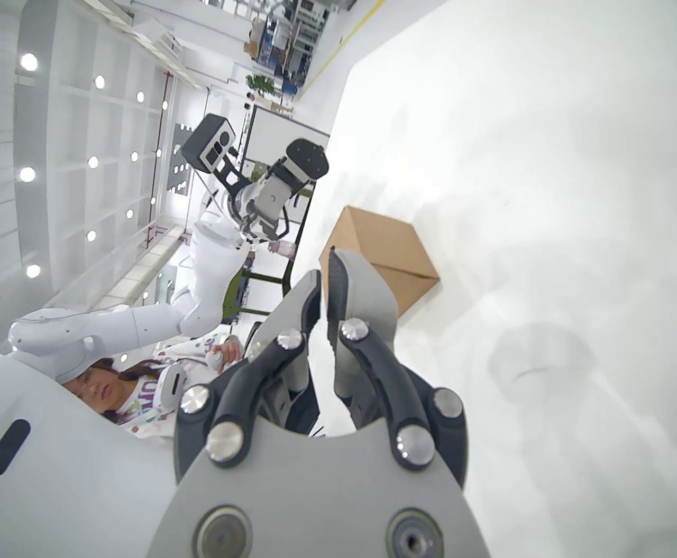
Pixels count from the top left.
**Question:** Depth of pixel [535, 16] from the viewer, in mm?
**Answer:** About 179 millimeters from the camera.

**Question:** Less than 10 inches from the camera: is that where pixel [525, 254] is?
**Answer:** Yes.

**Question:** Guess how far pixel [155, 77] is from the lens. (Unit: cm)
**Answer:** It's roughly 509.7 centimeters from the lens.

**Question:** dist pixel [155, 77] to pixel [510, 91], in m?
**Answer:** I get 7.433 meters.

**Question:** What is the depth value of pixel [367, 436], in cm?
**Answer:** Around 6.1 centimeters.

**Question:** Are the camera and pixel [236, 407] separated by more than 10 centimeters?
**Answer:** No.

